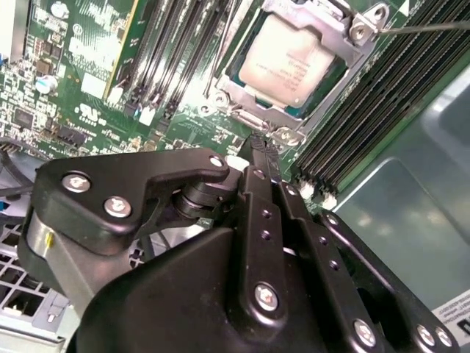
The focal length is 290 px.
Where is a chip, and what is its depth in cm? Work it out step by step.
Location: (23, 118)
Endpoints: (14, 115), (32, 122)
Apparent span = √((32 − 14)² + (122 − 115)²) = 19 px
Physical span ≈ 1.2 cm
Distance from the camera = focal length × physical span / apparent span = 290 × 1.2 / 19 = 18.3 cm
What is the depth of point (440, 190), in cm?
15.1
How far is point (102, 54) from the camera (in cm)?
16.7
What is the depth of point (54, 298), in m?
0.207
